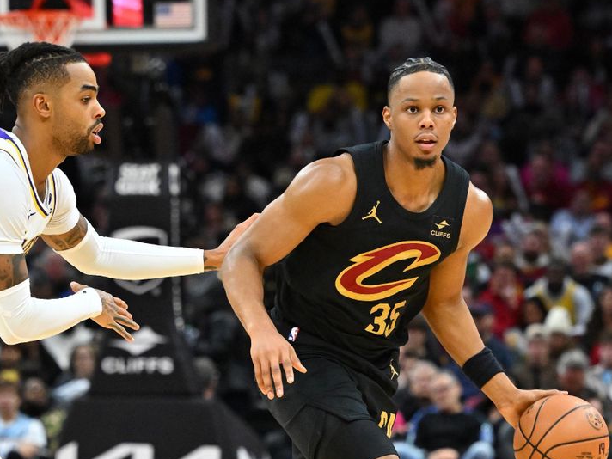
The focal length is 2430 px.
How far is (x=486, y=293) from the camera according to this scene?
22.3 m

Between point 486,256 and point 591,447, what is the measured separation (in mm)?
14647

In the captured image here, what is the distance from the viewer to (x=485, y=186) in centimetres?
2568

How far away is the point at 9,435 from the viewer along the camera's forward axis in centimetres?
1876

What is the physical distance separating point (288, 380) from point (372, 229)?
1349 mm

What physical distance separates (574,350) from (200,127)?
11.7 m

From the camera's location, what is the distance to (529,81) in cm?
2920

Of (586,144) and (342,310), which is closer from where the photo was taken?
(342,310)

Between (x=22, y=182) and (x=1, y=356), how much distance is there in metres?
13.0

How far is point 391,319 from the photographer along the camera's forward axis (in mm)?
9883

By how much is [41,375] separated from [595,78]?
35.7 ft

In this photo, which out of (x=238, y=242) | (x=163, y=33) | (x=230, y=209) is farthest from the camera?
(x=230, y=209)

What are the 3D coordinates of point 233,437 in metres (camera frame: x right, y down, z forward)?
(-0.50, 1.42, 16.65)

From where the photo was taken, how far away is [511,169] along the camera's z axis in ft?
87.6

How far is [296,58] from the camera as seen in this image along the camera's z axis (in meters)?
32.3

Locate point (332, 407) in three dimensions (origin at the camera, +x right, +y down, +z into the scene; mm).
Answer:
(100, 683, 9304)

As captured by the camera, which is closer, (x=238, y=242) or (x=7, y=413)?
(x=238, y=242)

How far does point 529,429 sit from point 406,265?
2.80 feet

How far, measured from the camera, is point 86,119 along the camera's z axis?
28.3 feet

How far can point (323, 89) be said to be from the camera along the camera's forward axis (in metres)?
30.7

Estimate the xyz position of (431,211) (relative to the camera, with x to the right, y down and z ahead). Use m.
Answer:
(0.50, -0.07, 9.68)

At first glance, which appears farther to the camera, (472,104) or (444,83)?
(472,104)

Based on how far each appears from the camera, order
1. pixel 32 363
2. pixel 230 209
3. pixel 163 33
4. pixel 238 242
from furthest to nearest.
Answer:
pixel 230 209 → pixel 32 363 → pixel 163 33 → pixel 238 242
